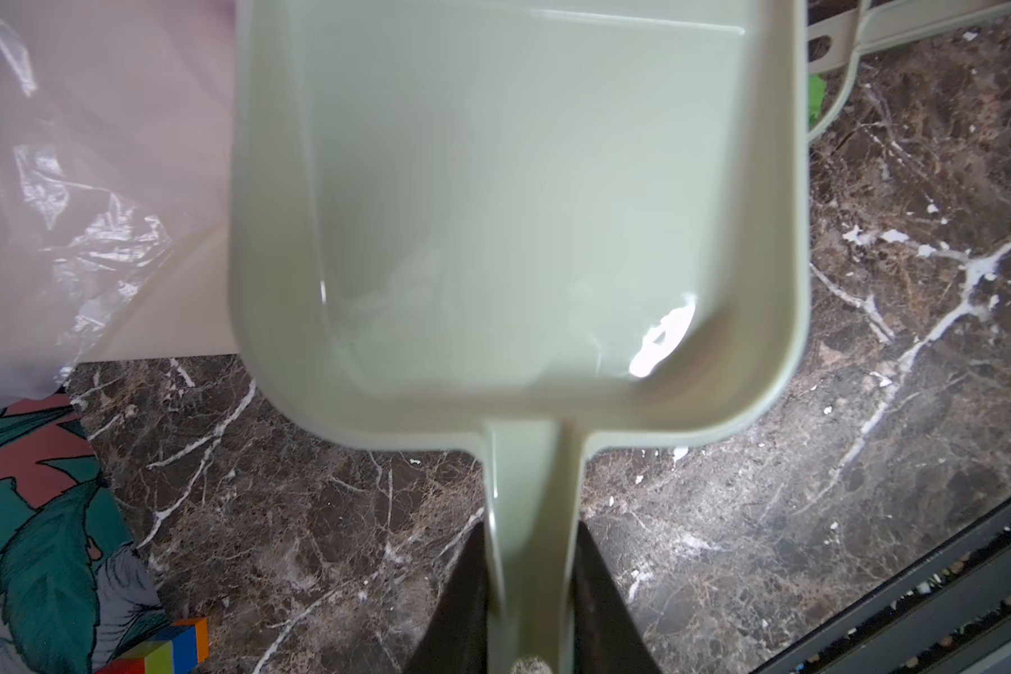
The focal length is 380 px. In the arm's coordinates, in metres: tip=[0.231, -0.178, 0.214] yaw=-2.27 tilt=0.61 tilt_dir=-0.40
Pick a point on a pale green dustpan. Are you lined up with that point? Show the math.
Pale green dustpan: pixel (513, 204)
Where the gripper would land if lowered straight down: (525, 545)
Error right in the picture ≈ 0.000 m
Error up in the picture ≈ 0.078 m
Picture right, in the arm's axes = (cos(yaw), sin(yaw)) = (cos(-2.27), sin(-2.27)) = (-0.644, -0.765)
Picture up, in the arm's axes = (-sin(yaw), cos(yaw)) = (0.765, -0.644)
Move = error right × picture right + error up × picture up = 0.000 × (-0.644, -0.765) + 0.078 × (0.765, -0.644) = (0.060, -0.050) m
Goal = tip + move = (0.231, -0.178) + (0.060, -0.050) = (0.291, -0.228) m
Distance to move = √(0.060² + (-0.050)²) = 0.078 m
Lined up (within 0.02 m)? 0.078 ≥ 0.02, so no
